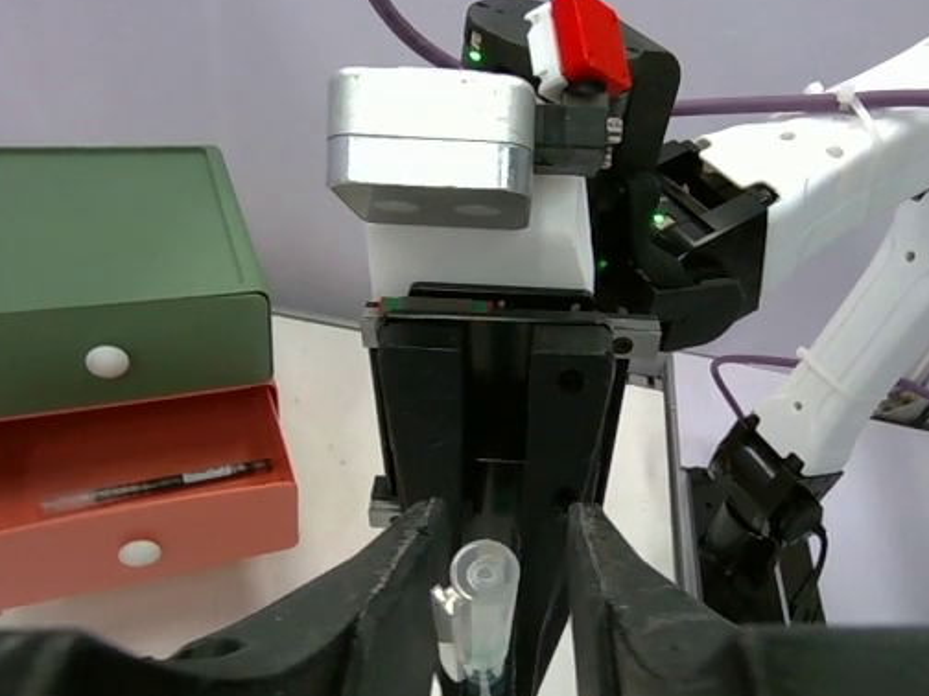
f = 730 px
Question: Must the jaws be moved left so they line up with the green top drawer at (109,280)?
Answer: yes

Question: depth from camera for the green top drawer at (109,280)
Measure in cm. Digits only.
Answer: 41.3

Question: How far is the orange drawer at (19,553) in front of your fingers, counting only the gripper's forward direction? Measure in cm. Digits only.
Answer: 11.1

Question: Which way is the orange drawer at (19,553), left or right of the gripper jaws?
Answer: left

